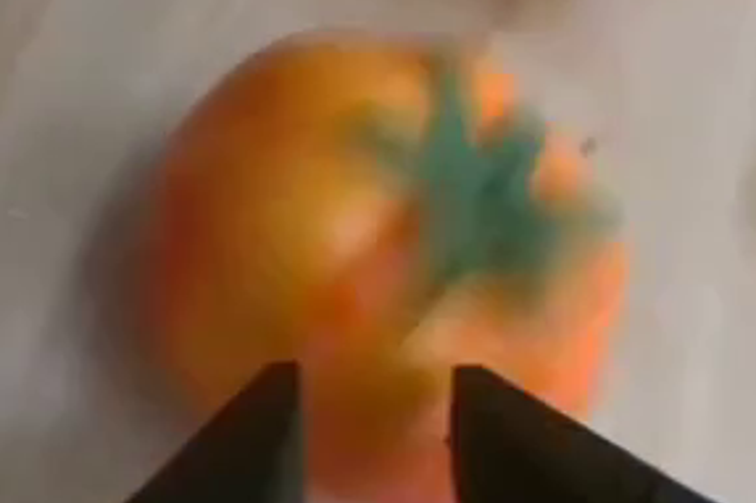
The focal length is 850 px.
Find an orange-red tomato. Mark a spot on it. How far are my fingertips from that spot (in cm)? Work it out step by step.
Where the fingertips would meet: pixel (384, 402), depth ≈ 10.9 cm
Orange-red tomato: pixel (378, 280), depth ≈ 11.6 cm
Ahead = object depth - fingertip depth = 11.6 - 10.9 = 0.7 cm
Right of the fingertips ≈ 0.0 cm
Down from the fingertips ≈ -1.5 cm
Straight-line distance = √(ahead² + right² + down²) = √(0.7² + 0.0² + (-1.5)²) = 1.7 cm
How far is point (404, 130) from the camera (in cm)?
12.3
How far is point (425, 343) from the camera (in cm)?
11.6
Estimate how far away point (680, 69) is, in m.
0.246
